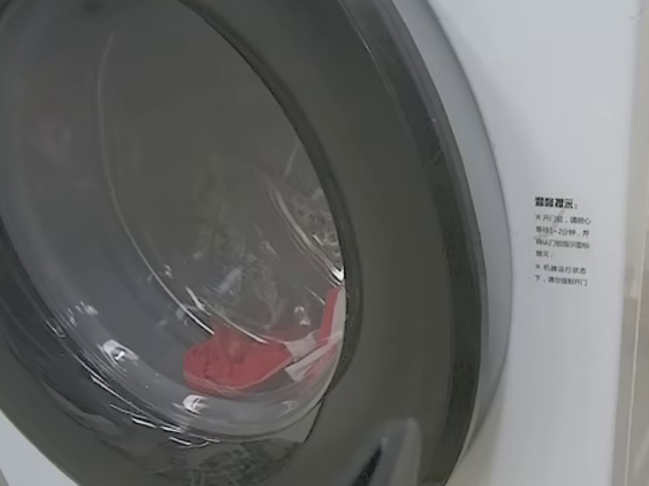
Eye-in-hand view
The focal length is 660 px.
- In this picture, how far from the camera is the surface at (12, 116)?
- 21.8 inches
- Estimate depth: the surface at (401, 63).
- 12.0 inches
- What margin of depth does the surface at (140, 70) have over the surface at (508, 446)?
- 5.9 inches
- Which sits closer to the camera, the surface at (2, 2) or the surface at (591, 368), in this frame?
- the surface at (591, 368)
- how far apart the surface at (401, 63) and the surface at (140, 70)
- 11.1 inches
